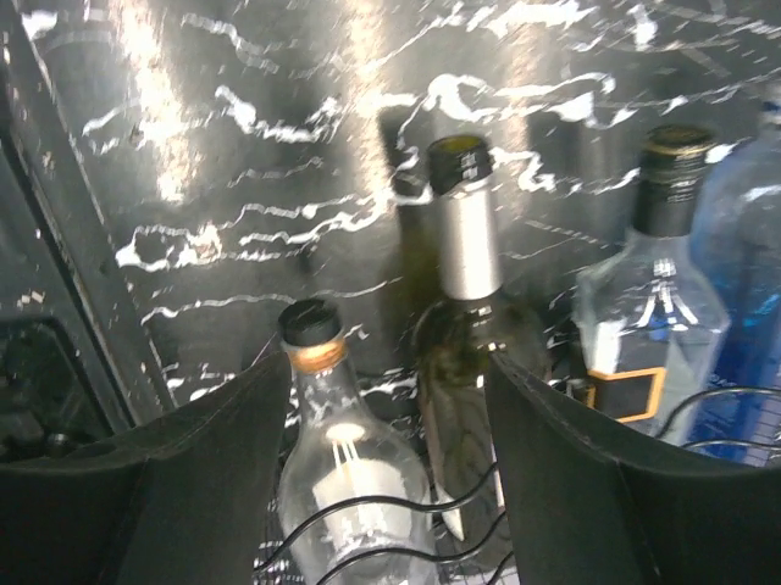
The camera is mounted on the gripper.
[request] Question for the scene: gripper goes 6 cm ahead in its facing direction — is the blue bottle at pixel (736, 237) still beyond it? (yes/no)
[reply] Yes.
[request] Could you work out how far sideways the hand has to go to line up with the blue bottle at pixel (736, 237) (cm)? Leave out the unit. Positive means right.
[reply] 18.8
